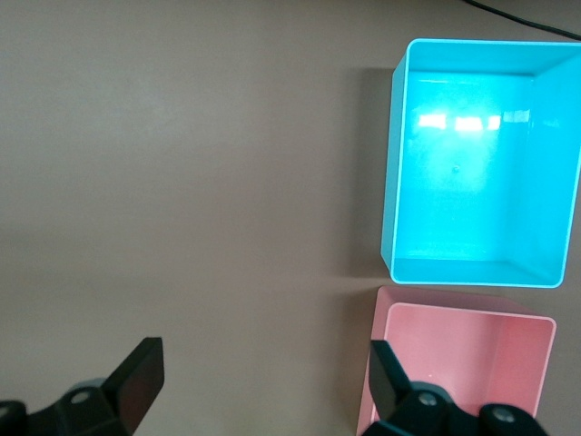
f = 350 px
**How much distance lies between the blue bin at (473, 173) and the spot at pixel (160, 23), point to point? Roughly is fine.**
0.54 meters.

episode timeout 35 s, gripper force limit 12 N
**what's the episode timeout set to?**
35 s

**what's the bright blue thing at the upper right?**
It's a rectangular plastic bin.

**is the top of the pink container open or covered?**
open, no lid

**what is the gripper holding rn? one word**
Nothing

